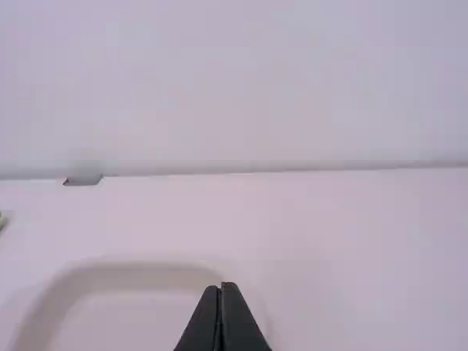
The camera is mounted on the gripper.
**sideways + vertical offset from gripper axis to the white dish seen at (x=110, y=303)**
You'd move 119 mm to the left and 181 mm down.

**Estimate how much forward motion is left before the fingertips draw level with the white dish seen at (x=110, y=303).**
170 mm.

